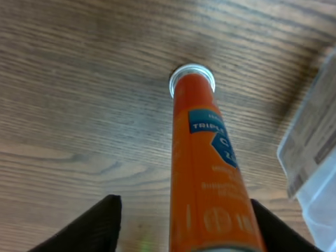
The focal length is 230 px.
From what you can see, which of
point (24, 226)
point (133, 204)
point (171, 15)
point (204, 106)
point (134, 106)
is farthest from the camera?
point (24, 226)

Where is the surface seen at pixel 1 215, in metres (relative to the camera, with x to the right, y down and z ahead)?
(-0.189, 0.102, 0.267)

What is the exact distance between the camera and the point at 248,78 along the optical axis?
17.0 cm

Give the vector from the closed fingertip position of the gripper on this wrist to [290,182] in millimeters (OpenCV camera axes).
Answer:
(81, 6, 59)

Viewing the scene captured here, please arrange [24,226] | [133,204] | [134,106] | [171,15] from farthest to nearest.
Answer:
1. [24,226]
2. [133,204]
3. [134,106]
4. [171,15]

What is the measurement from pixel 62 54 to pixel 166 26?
3.07 inches

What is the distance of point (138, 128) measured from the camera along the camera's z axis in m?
0.20

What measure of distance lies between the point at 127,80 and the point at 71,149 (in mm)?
89

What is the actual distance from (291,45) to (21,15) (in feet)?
0.61

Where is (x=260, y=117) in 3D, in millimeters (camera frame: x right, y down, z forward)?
(78, -7, 187)

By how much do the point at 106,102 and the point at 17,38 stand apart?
0.242 feet

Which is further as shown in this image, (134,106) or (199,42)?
(134,106)

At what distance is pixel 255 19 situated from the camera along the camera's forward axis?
0.486 ft

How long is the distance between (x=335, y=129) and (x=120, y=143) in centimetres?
16.2

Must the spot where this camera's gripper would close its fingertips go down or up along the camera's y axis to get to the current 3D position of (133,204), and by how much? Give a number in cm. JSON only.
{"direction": "down", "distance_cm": 5.2}

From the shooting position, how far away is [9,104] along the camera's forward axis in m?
0.19

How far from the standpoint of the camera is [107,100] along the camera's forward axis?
185 mm

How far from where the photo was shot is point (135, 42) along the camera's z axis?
161mm

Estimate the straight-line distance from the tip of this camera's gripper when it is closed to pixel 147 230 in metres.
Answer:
0.20

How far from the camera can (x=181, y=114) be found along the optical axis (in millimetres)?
119

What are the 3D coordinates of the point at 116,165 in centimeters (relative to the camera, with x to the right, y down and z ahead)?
(-4.9, 3.8, 22.1)

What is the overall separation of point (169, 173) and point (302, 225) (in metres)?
0.18

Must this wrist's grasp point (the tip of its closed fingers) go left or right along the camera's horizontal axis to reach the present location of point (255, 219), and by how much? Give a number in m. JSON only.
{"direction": "right", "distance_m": 0.022}

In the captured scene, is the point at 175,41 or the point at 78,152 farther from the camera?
the point at 78,152

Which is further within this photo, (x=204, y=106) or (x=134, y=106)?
(x=134, y=106)

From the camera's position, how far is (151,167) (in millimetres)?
220

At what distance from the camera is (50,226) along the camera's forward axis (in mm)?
276
